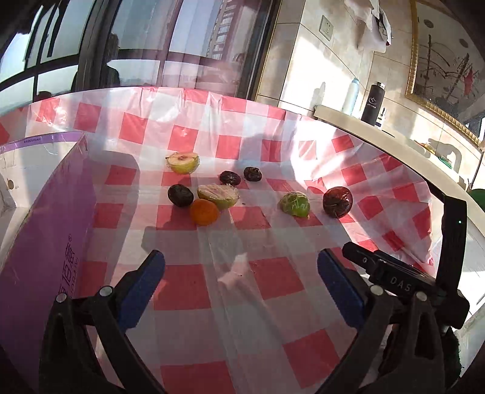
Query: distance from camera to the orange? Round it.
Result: 9 inches
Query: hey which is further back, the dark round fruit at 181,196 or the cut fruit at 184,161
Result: the cut fruit
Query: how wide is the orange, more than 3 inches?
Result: no
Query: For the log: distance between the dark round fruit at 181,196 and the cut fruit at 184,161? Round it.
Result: 4 inches
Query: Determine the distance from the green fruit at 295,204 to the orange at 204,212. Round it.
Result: 6 inches
